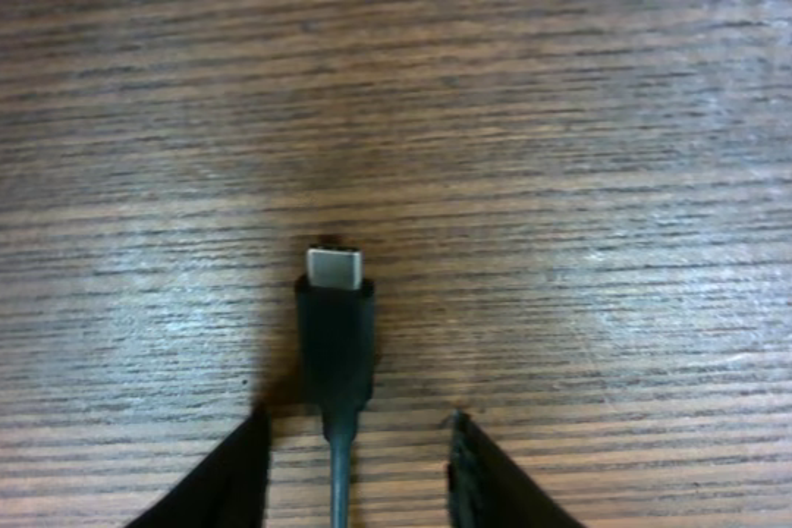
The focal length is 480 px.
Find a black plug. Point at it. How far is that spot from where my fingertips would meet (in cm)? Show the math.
Where the fingertips would meet: pixel (359, 437), depth ~ 9.5 cm
Black plug: pixel (333, 291), depth ~ 7.6 cm
Forward = object depth - fingertip depth = 7.6 - 9.5 = -1.9 cm
Right of the fingertips ~ -0.4 cm
Down from the fingertips ~ -3.0 cm
Straight-line distance = sqrt(forward**2 + right**2 + down**2) = sqrt((-1.9)**2 + (-0.4)**2 + (-3.0)**2) = 3.6 cm
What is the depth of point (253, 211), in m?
0.072
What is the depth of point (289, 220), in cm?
7.2
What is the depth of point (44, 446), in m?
0.100
